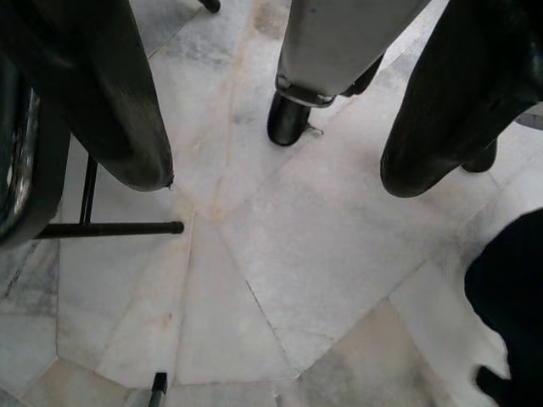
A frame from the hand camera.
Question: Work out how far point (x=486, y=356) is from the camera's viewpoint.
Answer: 64.6 cm.

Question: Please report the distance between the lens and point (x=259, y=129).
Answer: 63.3 cm.

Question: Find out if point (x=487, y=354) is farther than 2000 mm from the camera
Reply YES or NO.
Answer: NO.

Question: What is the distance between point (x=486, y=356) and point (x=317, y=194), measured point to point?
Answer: 44.9 cm.

